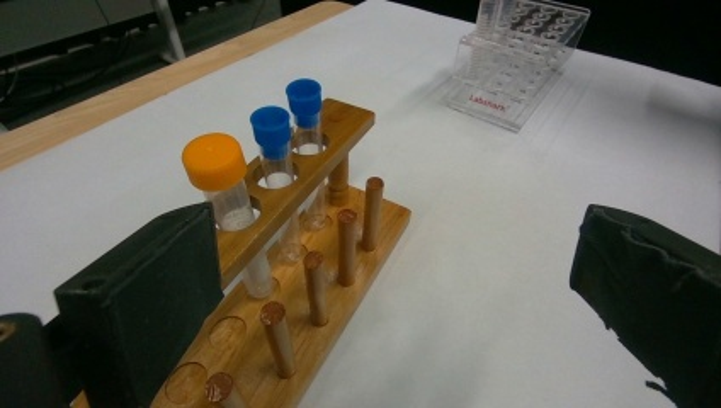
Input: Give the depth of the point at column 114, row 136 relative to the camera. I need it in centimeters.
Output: 34.0
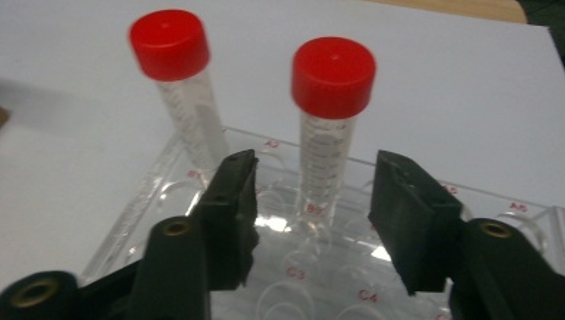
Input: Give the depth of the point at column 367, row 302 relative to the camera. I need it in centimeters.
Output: 16.3
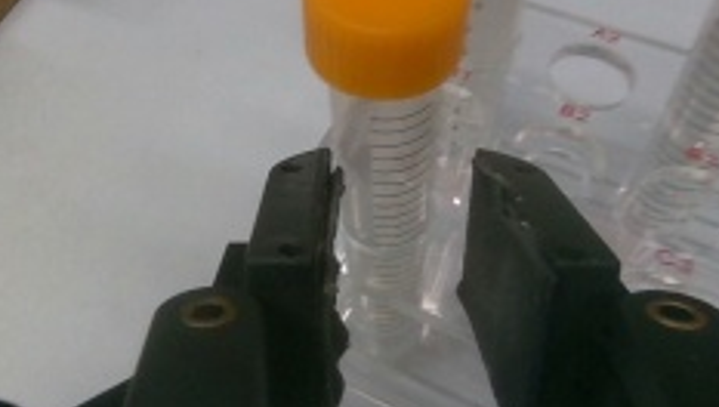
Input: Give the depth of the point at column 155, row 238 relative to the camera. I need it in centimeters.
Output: 20.0
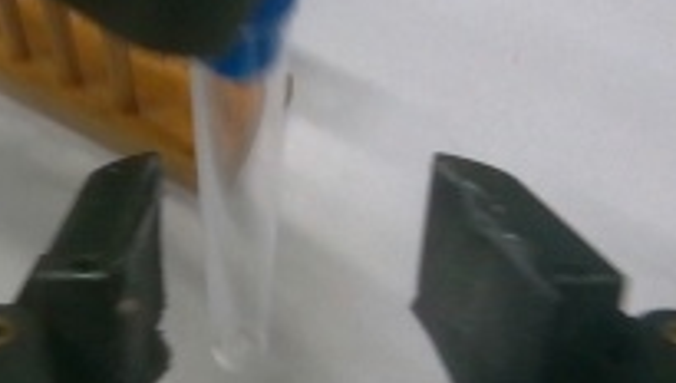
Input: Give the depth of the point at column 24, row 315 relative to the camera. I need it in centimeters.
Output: 7.0
